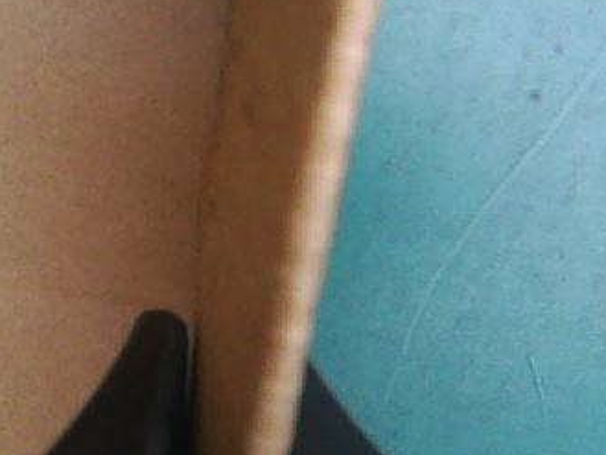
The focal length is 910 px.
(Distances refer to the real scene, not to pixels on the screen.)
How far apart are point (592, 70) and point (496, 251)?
38 millimetres

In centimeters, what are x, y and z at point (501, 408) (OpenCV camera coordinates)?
(3.9, 3.5, 19.0)

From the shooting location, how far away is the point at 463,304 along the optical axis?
185mm

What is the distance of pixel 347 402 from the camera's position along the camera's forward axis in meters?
0.189

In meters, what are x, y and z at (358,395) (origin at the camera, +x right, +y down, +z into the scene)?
(0.011, 0.033, 0.188)

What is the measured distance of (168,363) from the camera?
103 mm

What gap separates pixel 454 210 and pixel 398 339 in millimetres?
28

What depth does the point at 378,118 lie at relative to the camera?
0.573 feet

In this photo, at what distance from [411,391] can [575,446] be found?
34 mm

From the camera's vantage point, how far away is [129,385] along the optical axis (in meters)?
0.098

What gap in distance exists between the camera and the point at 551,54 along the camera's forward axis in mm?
173

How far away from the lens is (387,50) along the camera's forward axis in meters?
0.171

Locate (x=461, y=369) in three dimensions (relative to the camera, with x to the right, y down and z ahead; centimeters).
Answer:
(3.1, 2.8, 18.8)

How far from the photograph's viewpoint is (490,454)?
0.193 meters

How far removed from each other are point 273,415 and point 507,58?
11.0cm

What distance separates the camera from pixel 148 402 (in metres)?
0.094
